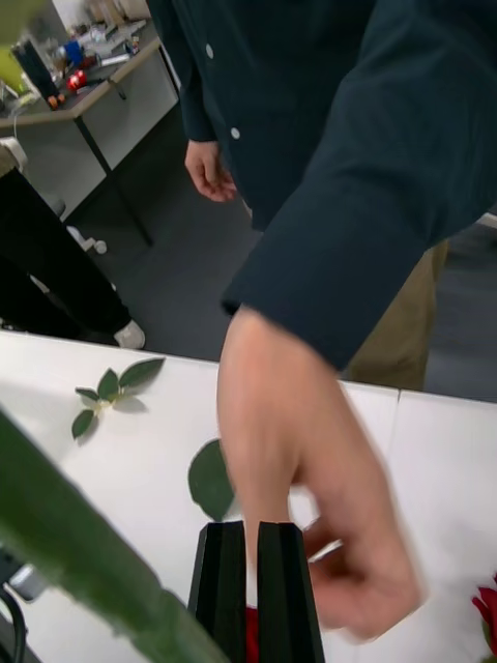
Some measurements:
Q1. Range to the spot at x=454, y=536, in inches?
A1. Approx. 15 in

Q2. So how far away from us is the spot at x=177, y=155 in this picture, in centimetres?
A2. Approx. 270 cm

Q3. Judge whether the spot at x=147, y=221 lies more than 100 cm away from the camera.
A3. Yes

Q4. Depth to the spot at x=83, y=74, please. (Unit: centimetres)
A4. Approx. 176 cm

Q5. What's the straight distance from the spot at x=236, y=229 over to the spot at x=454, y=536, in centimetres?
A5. Approx. 180 cm

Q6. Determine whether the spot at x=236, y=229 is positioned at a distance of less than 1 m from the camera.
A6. No

